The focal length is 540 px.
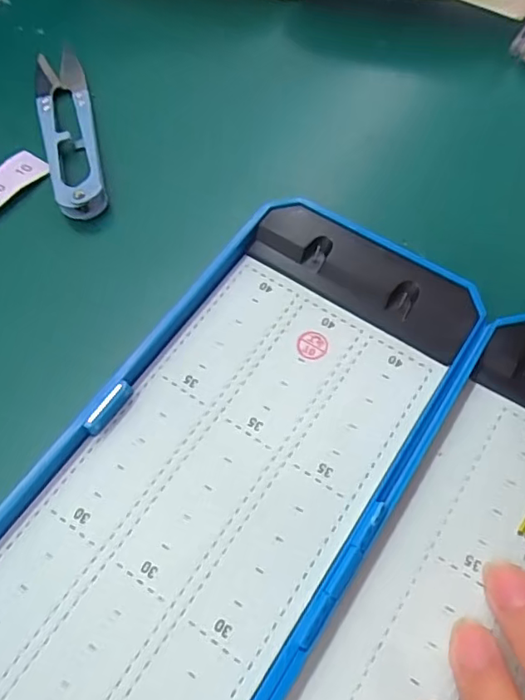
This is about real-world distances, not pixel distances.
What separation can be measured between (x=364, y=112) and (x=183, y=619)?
0.868 ft

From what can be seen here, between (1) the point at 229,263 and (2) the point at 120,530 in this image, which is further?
(1) the point at 229,263

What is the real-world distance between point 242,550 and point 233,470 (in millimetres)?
23

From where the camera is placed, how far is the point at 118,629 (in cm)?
14.6

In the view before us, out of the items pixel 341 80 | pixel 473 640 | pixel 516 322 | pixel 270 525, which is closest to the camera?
pixel 473 640

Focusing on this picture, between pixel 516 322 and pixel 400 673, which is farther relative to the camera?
pixel 516 322

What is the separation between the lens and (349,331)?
0.184 m

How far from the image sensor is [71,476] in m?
0.164

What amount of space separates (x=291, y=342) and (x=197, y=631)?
91mm

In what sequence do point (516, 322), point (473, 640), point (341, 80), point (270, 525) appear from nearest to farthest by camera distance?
point (473, 640), point (270, 525), point (516, 322), point (341, 80)

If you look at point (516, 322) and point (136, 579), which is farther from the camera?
point (516, 322)

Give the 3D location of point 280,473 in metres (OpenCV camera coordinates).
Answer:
(0.005, 0.037, 0.163)

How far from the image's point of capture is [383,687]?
0.138 meters

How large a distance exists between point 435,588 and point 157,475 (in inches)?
3.33

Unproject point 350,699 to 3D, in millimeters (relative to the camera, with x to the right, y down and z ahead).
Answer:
(22, 88, 137)

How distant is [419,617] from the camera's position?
0.475ft

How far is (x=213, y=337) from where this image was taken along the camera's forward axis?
0.184 meters

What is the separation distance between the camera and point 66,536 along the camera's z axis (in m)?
0.156

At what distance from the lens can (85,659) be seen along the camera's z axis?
14.3 cm

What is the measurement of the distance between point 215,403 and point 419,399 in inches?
2.55

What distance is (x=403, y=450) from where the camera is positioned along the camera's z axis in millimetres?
165

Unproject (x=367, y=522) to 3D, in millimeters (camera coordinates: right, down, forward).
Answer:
(29, 47, 149)

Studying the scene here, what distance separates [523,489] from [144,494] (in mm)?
111
